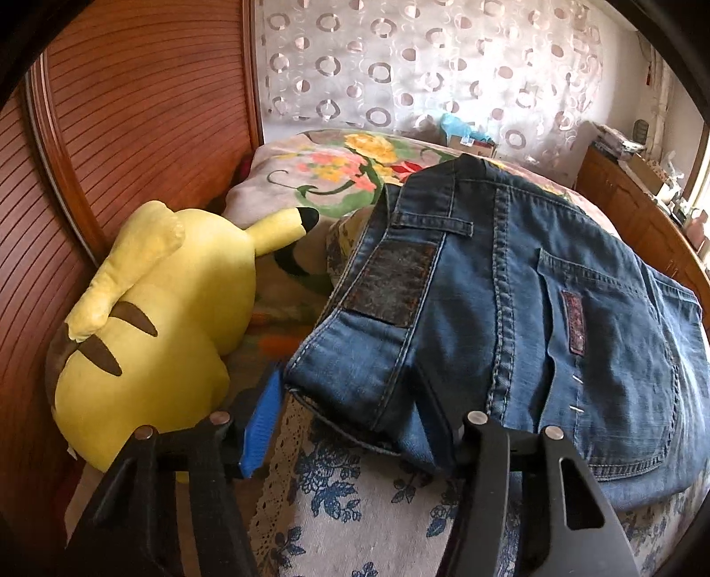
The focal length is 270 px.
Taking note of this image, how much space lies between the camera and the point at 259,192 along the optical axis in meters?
0.562

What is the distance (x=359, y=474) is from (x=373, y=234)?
0.150 meters

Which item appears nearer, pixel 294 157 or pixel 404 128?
pixel 294 157

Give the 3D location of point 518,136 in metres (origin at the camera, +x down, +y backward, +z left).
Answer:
(-1.092, -1.336, -1.135)

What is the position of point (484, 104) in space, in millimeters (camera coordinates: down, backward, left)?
(-1236, -1262, -860)

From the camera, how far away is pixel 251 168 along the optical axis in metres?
0.708

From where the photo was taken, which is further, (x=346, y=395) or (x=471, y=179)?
(x=471, y=179)

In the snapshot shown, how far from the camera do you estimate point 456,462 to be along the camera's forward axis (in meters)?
0.063

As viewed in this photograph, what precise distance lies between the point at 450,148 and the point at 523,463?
4.001ft

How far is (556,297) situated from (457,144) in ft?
5.164

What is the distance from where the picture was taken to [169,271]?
0.831ft

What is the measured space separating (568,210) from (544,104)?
73.34 inches

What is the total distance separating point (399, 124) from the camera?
4.856 feet

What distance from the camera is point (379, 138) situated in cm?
93.7

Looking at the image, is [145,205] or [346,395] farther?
[145,205]

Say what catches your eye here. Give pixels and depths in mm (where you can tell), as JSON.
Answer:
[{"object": "yellow plush toy", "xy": [155, 320], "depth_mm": 230}, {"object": "small box", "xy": [471, 142], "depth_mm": 1315}, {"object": "wooden headboard", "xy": [111, 133]}]

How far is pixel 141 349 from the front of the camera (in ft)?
0.672

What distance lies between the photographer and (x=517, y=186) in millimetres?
180
